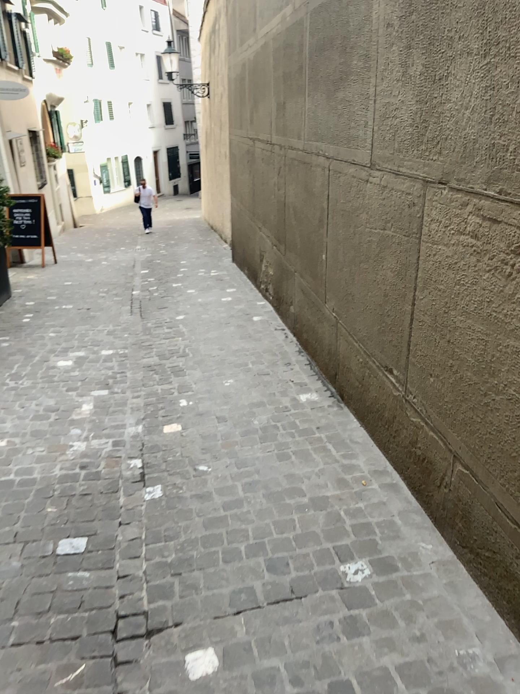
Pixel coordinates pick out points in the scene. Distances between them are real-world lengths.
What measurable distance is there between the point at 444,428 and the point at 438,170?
915 millimetres

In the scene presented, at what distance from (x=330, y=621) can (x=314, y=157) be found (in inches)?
107

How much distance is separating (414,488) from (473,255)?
1.11 meters

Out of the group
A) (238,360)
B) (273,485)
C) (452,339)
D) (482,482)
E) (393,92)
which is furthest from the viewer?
(238,360)

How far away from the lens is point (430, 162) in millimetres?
2088

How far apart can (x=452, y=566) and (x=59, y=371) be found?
10.2ft

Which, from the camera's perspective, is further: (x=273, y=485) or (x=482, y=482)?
(x=273, y=485)

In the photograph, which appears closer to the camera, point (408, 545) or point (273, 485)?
point (408, 545)

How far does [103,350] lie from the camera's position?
4664 millimetres

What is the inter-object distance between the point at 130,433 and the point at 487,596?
6.67 ft

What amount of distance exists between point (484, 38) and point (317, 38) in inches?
82.7

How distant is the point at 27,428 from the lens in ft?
11.0

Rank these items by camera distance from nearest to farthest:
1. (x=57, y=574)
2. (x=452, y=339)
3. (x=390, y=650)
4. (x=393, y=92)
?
(x=390, y=650)
(x=452, y=339)
(x=57, y=574)
(x=393, y=92)

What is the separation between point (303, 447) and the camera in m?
2.96

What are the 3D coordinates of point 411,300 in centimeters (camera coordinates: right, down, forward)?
(61, -15, 233)

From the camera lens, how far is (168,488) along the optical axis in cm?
270

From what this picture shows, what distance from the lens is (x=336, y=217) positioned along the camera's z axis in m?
3.29

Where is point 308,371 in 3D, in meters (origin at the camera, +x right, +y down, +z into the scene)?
(0.34, 0.22, 4.00)

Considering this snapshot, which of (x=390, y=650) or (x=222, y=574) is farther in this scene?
(x=222, y=574)

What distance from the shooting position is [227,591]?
2.02 metres

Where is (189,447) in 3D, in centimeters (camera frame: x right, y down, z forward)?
(-37, 57, 307)

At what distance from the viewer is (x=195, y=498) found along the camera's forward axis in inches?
102

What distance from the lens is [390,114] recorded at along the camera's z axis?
7.92 feet
